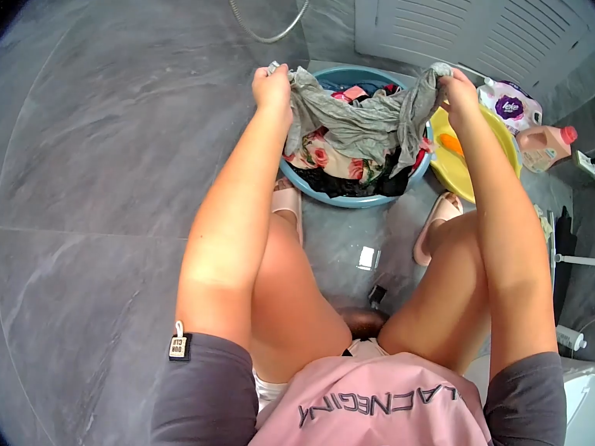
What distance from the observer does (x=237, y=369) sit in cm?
19.4

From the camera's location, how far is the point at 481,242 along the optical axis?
235mm

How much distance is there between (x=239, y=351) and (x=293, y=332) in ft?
0.45

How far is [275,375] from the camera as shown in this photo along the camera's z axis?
0.36 metres

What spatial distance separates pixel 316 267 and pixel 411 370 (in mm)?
584

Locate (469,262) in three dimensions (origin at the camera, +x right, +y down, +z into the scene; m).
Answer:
(0.232, 0.050, 0.261)

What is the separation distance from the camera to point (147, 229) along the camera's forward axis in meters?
0.32

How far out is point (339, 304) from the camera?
729 mm

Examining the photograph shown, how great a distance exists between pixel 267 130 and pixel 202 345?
25.7 centimetres

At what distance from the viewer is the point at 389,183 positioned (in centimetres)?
57.0

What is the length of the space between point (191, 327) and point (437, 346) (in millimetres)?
361

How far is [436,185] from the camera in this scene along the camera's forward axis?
76.0 cm

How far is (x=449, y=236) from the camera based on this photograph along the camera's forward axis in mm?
335

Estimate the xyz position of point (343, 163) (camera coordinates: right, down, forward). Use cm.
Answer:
(11.1, -14.5, 56.3)

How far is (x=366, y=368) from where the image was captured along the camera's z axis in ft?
0.85

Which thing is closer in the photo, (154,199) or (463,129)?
(463,129)

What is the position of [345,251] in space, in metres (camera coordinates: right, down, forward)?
(0.158, 0.093, 0.781)

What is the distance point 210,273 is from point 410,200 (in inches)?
28.01

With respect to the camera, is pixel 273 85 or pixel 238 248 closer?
pixel 238 248

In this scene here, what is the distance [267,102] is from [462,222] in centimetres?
34.5
